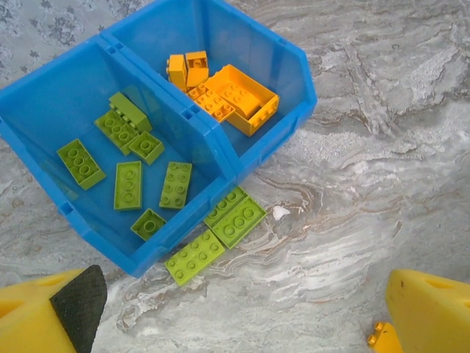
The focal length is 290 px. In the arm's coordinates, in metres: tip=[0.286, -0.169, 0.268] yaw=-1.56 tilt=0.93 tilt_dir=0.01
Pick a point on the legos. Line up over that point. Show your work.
Legos: at (128, 185)
Spot straight below the gripper: (242, 315)
Offset right in the picture ≈ -0.146 m
Offset up in the picture ≈ 0.151 m
Picture right, in the arm's axes = (cos(yaw), sin(yaw)) = (cos(-1.56), sin(-1.56)) = (0.011, -1.000)
Picture up, in the arm's axes = (-sin(yaw), cos(yaw)) = (1.000, 0.011)
Move = offset right × picture right + offset up × picture up = -0.146 × (0.011, -1.000) + 0.151 × (1.000, 0.011) = (0.149, 0.148) m
Goal = tip + move = (0.286, -0.169) + (0.149, 0.148) = (0.435, -0.021) m
Distance to move = √(0.149² + 0.148²) = 0.210 m
Already lined up (within 0.02 m)? 0.210 ≥ 0.02, so no
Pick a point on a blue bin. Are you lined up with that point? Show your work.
Blue bin: at (44, 103)
Spot straight below the gripper: (242, 315)
Offset right in the picture ≈ -0.238 m
Offset up in the picture ≈ 0.226 m
Picture right, in the arm's axes = (cos(yaw), sin(yaw)) = (cos(-1.56), sin(-1.56)) = (0.011, -1.000)
Picture up, in the arm's axes = (-sin(yaw), cos(yaw)) = (1.000, 0.011)
Move = offset right × picture right + offset up × picture up = -0.238 × (0.011, -1.000) + 0.226 × (1.000, 0.011) = (0.223, 0.240) m
Goal = tip + move = (0.286, -0.169) + (0.223, 0.240) = (0.509, 0.071) m
Distance to move = √(0.223² + 0.240²) = 0.328 m
Lined up (within 0.02 m)? 0.328 ≥ 0.02, so no
